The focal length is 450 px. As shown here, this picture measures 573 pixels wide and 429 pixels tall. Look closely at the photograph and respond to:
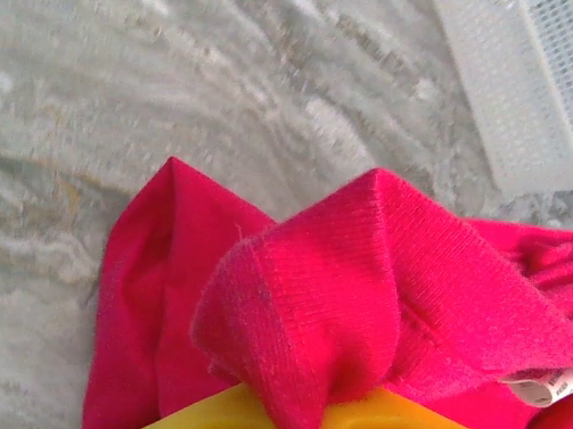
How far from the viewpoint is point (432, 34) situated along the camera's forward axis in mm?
537

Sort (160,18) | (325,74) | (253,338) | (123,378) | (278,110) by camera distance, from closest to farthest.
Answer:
(253,338) → (123,378) → (160,18) → (278,110) → (325,74)

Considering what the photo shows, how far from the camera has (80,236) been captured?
22.1 cm

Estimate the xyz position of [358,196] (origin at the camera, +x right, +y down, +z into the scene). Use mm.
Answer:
(11, -3, 68)

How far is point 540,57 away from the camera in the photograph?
43.7 centimetres

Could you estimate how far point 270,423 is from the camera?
0.224 feet

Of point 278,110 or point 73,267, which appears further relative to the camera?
point 278,110

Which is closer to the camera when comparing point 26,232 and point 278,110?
point 26,232

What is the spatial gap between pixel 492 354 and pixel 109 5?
28.4 cm

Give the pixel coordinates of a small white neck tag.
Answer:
(550, 387)

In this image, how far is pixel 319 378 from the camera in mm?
66

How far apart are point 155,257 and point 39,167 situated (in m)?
0.070

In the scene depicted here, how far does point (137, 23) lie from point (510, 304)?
27.8cm

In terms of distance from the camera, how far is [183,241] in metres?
0.224

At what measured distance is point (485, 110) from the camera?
0.519 meters

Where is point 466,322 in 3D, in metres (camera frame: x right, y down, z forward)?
(0.029, 0.017, 0.071)

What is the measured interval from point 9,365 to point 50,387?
0.75 inches

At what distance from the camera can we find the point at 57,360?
0.199 m
